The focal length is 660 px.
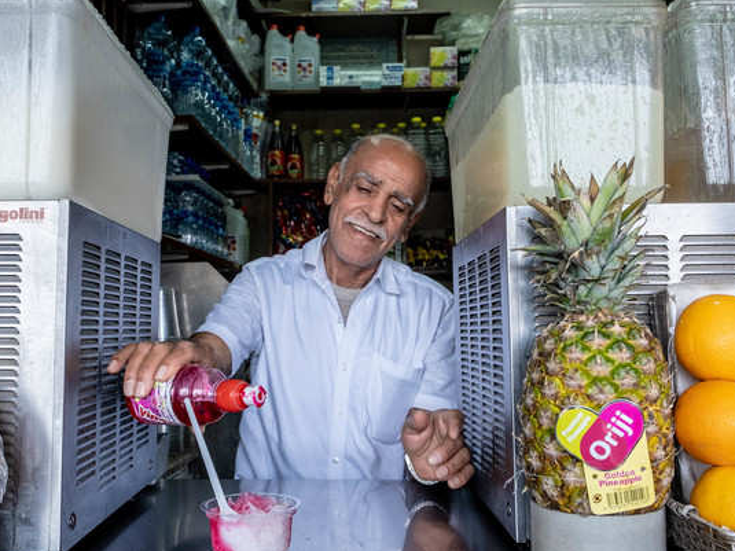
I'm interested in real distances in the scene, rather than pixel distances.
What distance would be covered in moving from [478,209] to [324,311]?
0.78 metres

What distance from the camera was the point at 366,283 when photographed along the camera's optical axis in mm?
2032

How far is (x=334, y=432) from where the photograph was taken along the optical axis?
179cm

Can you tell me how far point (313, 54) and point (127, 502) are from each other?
3402 millimetres

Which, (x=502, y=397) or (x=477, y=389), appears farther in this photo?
(x=477, y=389)

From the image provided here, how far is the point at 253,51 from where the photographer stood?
12.7ft

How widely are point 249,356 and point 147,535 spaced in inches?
42.8

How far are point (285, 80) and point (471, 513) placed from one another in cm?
333

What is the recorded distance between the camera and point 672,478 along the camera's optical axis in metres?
0.81

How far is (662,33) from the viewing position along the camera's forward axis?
1.09 meters

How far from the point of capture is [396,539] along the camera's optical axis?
37.0 inches

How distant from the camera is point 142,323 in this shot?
45.5 inches

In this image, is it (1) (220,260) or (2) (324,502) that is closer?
(2) (324,502)

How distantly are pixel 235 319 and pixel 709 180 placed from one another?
117cm

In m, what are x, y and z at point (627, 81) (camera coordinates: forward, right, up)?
(1.04, 0.40, 0.30)

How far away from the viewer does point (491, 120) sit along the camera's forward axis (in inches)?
44.6

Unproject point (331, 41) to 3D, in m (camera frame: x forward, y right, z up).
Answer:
(4.24, -0.23, 1.52)

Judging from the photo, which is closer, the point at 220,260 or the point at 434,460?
the point at 434,460

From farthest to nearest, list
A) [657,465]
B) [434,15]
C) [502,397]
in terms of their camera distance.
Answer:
[434,15] > [502,397] > [657,465]

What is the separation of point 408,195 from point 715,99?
3.05 ft

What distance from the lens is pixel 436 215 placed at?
166 inches

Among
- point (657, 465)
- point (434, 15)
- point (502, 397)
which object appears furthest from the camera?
point (434, 15)

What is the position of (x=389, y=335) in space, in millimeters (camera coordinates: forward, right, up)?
(1881, 61, -172)
